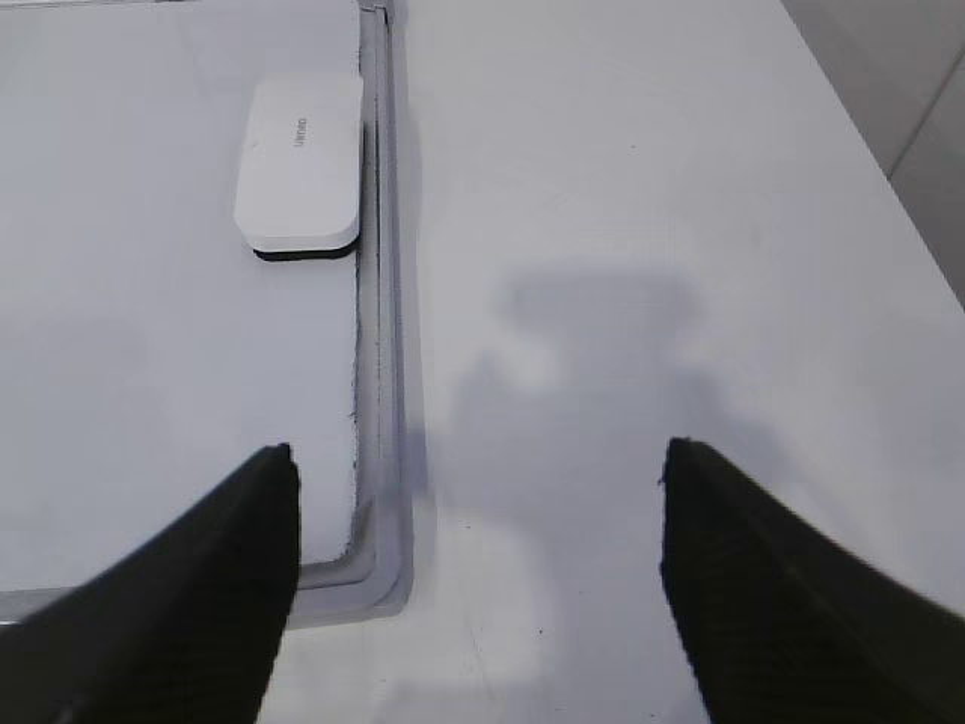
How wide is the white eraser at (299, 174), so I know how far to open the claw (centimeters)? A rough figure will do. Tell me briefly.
To grasp the white eraser at (299, 174), the gripper must open about 6 cm.
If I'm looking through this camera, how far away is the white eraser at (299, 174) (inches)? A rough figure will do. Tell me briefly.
Looking through the camera, the white eraser at (299, 174) is about 15 in away.
